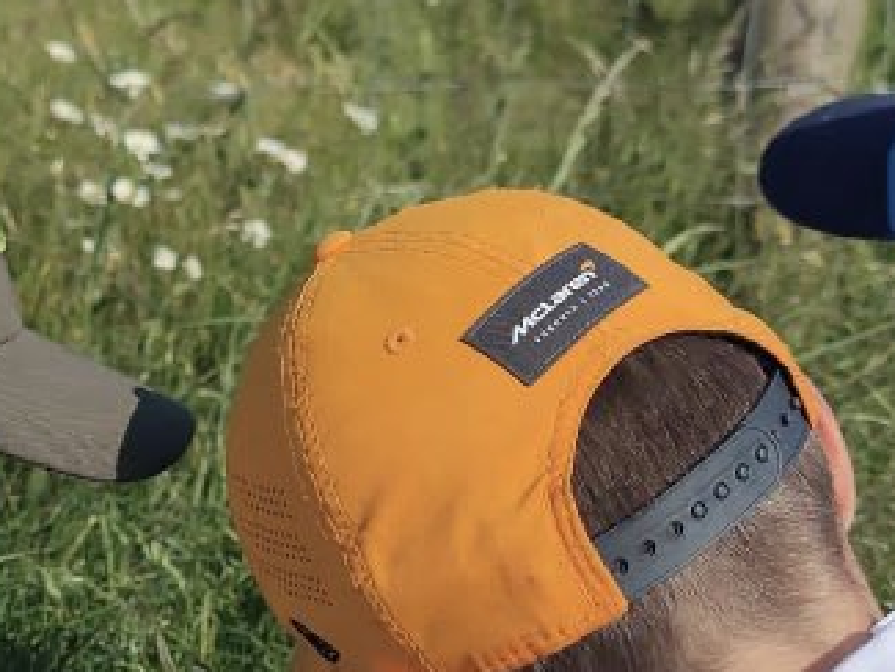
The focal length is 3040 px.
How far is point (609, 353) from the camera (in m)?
1.02
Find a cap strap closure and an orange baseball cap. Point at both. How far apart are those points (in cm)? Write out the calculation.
Cap strap closure: at (709, 494), depth ~ 101.9 cm
Orange baseball cap: at (469, 444), depth ~ 99.2 cm
Offset across the image ~ 8.0 cm
Depth offset = 101.9 - 99.2 = 2.7 cm
Total distance = sqrt(offset across the image**2 + depth offset**2) = sqrt(8.0**2 + 2.7**2) = 8.4 cm
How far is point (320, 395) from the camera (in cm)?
101.4
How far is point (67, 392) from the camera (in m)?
1.19
